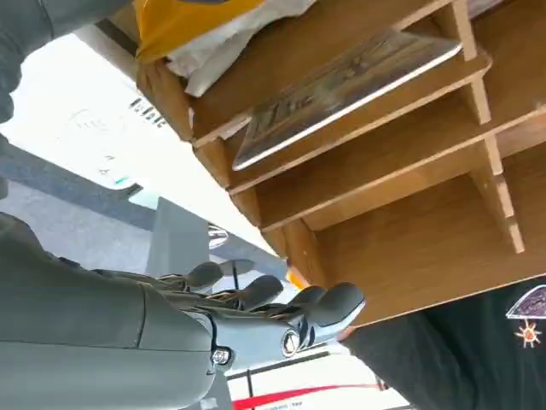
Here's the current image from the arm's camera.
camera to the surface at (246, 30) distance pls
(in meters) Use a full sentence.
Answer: Looking through the camera, the surface at (246, 30) is about 0.137 meters away.
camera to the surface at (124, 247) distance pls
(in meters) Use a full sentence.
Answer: Looking through the camera, the surface at (124, 247) is about 1.984 meters away.
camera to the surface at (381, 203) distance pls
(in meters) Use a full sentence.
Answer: Looking through the camera, the surface at (381, 203) is about 0.228 meters away.
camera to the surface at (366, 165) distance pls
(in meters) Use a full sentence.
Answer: Looking through the camera, the surface at (366, 165) is about 0.161 meters away.
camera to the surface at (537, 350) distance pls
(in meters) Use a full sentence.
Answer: Looking through the camera, the surface at (537, 350) is about 0.673 meters away.
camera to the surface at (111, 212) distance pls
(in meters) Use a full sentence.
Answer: Looking through the camera, the surface at (111, 212) is about 1.669 meters away.
